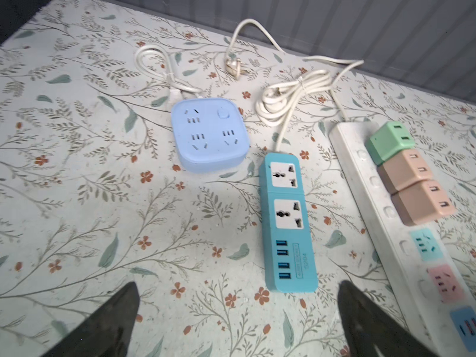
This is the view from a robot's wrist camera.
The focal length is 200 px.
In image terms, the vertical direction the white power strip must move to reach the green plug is up.
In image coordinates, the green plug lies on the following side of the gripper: right.
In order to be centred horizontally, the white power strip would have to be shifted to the left.
